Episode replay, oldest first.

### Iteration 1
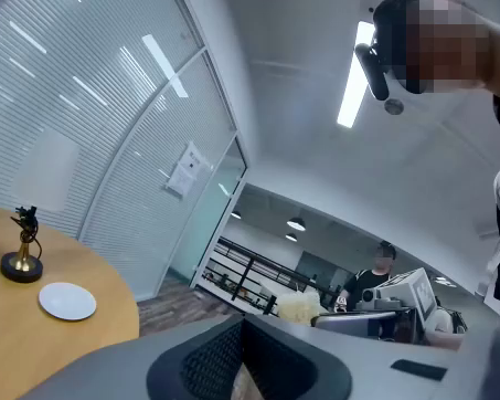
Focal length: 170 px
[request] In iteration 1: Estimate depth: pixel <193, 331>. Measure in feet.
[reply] About 0.2 feet.

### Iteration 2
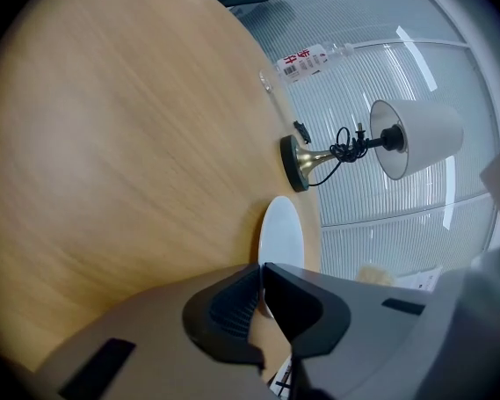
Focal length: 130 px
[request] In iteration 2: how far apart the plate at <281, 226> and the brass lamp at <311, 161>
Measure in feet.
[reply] About 0.5 feet.
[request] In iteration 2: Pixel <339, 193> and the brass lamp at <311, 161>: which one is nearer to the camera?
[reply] The brass lamp at <311, 161>.

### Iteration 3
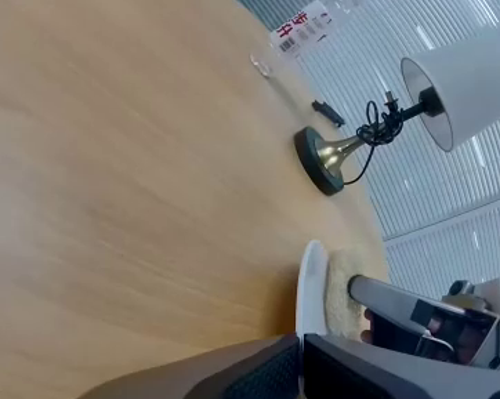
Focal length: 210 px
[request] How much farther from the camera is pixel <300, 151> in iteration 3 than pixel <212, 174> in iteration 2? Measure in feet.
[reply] 0.7 feet.
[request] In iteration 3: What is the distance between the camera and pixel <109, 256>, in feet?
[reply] About 0.3 feet.
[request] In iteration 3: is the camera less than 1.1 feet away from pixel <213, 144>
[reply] Yes.
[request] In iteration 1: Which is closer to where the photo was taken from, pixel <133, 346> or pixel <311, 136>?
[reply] Pixel <133, 346>.
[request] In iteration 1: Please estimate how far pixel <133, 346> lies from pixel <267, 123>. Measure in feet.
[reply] About 9.9 feet.
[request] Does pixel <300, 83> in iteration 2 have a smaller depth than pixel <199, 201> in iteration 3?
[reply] No.
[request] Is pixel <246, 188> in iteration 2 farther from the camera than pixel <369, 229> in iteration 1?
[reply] No.
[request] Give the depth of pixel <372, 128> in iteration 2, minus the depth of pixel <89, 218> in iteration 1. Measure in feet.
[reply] -2.0 feet.
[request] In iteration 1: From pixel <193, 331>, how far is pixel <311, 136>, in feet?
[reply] About 9.6 feet.
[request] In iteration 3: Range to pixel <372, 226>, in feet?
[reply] About 1.7 feet.
